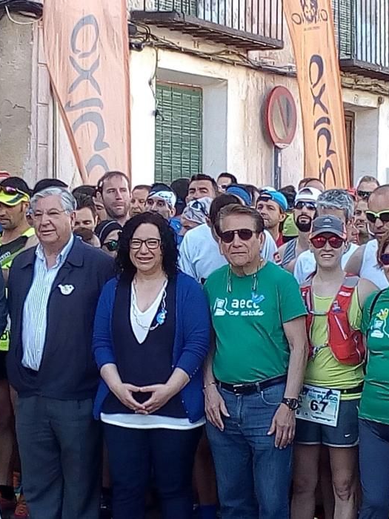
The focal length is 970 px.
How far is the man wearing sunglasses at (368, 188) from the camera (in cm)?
852.3
